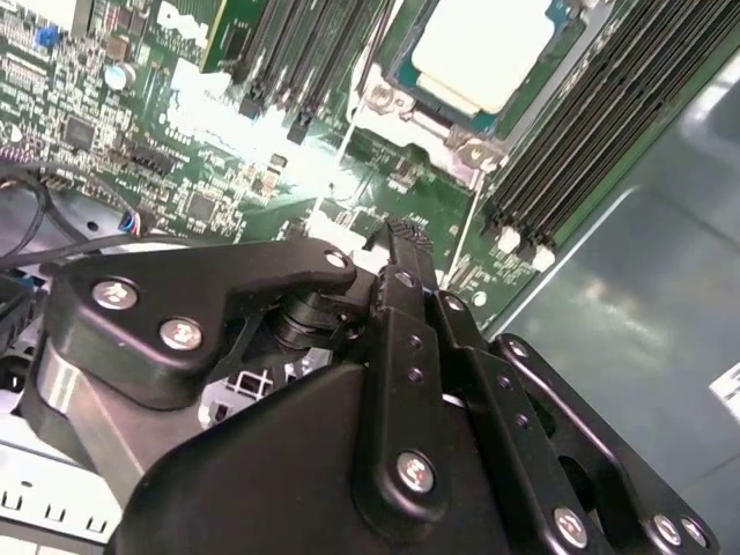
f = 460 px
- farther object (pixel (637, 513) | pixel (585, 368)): pixel (585, 368)
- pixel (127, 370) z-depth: 6.4cm
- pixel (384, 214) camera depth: 22.0cm
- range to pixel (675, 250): 17.0cm
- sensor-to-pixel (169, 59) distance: 18.3cm
